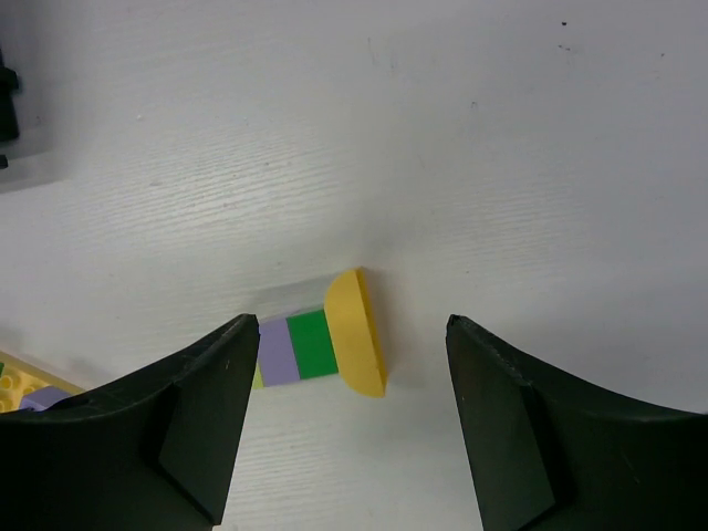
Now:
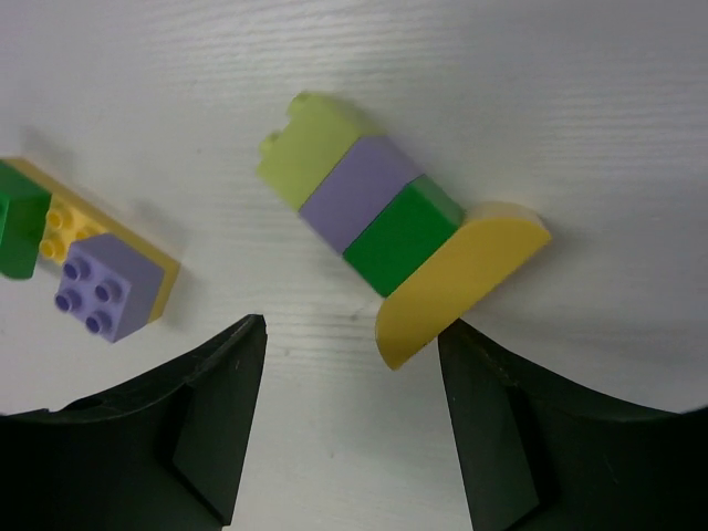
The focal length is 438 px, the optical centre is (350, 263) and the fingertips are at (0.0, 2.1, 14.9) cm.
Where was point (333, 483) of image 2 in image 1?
out of view
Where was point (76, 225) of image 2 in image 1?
[24, 384]
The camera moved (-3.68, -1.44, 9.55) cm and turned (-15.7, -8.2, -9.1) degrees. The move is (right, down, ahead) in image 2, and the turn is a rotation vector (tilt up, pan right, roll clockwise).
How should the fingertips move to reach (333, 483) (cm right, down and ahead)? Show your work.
In image 1: out of view, so can't triangulate
Depth ≈ 19.9 cm
Right of the camera = (x − centre x) × depth / focal length = (333 − 350) × 19.9 / 438 = -0.8 cm
Down from the camera = (y − centre y) × depth / focal length = (483 − 263) × 19.9 / 438 = 10.0 cm
Offset = (right, down, depth) − fingertips = (-0.8, 10.0, 19.9) − (0.0, 2.1, 14.9) = (-0.8, 7.9, 5.0) cm
Between the fingers? no
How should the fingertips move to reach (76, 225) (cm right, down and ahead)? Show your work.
In image 1: (24, 384)
Lens distortion: small, but there's too little parallax to triangulate reliably
Depth ≈ 18.9 cm
Right of the camera ≈ -12.0 cm
Down from the camera ≈ -1.7 cm
Offset = (right, down, depth) − fingertips = (-12.0, -1.7, 18.9) − (0.0, 2.1, 14.9) = (-12.0, -3.8, 4.0) cm
Between the fingers? no
